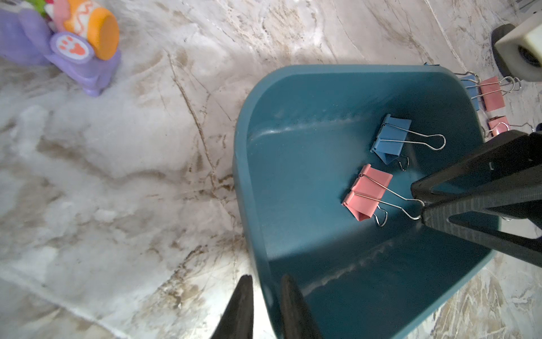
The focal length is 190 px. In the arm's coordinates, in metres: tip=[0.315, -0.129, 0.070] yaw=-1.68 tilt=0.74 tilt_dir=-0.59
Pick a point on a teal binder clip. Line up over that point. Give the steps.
Teal binder clip: pixel (394, 131)
Where the gripper would land: (268, 282)
Error right in the image ~ 0.168 m
Error up in the image ~ 0.114 m
Image right, in the arm's axes = (cos(yaw), sin(yaw)) = (cos(-1.68), sin(-1.68)) = (-0.109, -0.994)
Image up, in the arm's axes = (-sin(yaw), cos(yaw)) = (0.994, -0.109)
Move = error right * image right + error up * image up = 0.168 * (-0.109, -0.994) + 0.114 * (0.994, -0.109) = (0.095, -0.179) m
Goal = tip + move = (0.315, -0.129) + (0.095, -0.179) = (0.410, -0.308) m
Distance to move = sqrt(0.095**2 + (-0.179)**2) = 0.203 m
Lined up before moving (within 0.02 m)? 0.203 >= 0.02, so no
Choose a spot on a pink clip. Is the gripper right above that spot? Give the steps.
Pink clip: pixel (362, 206)
Where the gripper would land: (268, 282)
Error right in the image ~ 0.116 m
Error up in the image ~ 0.036 m
Image right, in the arm's axes = (cos(yaw), sin(yaw)) = (cos(-1.68), sin(-1.68)) = (-0.109, -0.994)
Image up, in the arm's axes = (-sin(yaw), cos(yaw)) = (0.994, -0.109)
Move = error right * image right + error up * image up = 0.116 * (-0.109, -0.994) + 0.036 * (0.994, -0.109) = (0.023, -0.119) m
Goal = tip + move = (0.315, -0.129) + (0.023, -0.119) = (0.338, -0.248) m
Distance to move = sqrt(0.023**2 + (-0.119)**2) = 0.121 m
Lined up (within 0.02 m)? 0.121 >= 0.02, so no
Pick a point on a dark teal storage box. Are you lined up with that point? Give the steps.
Dark teal storage box: pixel (375, 277)
Where the gripper would land: (268, 282)
Error right in the image ~ 0.111 m
Error up in the image ~ -0.019 m, after correcting for the viewing angle (in raw pixels, the point is above the landing spot)
Image right, in the arm's axes = (cos(yaw), sin(yaw)) = (cos(-1.68), sin(-1.68)) = (-0.109, -0.994)
Image up, in the arm's axes = (-sin(yaw), cos(yaw)) = (0.994, -0.109)
Move = error right * image right + error up * image up = 0.111 * (-0.109, -0.994) + (-0.019) * (0.994, -0.109) = (-0.031, -0.108) m
Goal = tip + move = (0.315, -0.129) + (-0.031, -0.108) = (0.284, -0.237) m
Distance to move = sqrt((-0.031)**2 + (-0.108)**2) = 0.112 m
Lined up (within 0.02 m)? 0.112 >= 0.02, so no
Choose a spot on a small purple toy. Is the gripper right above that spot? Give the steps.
Small purple toy: pixel (72, 50)
Where the gripper would land: (268, 282)
Error right in the image ~ -0.096 m
Error up in the image ~ 0.108 m
Image right, in the arm's axes = (cos(yaw), sin(yaw)) = (cos(-1.68), sin(-1.68)) = (-0.109, -0.994)
Image up, in the arm's axes = (-sin(yaw), cos(yaw)) = (0.994, -0.109)
Move = error right * image right + error up * image up = -0.096 * (-0.109, -0.994) + 0.108 * (0.994, -0.109) = (0.118, 0.084) m
Goal = tip + move = (0.315, -0.129) + (0.118, 0.084) = (0.433, -0.045) m
Distance to move = sqrt(0.118**2 + 0.084**2) = 0.145 m
Lined up (within 0.02 m)? 0.145 >= 0.02, so no
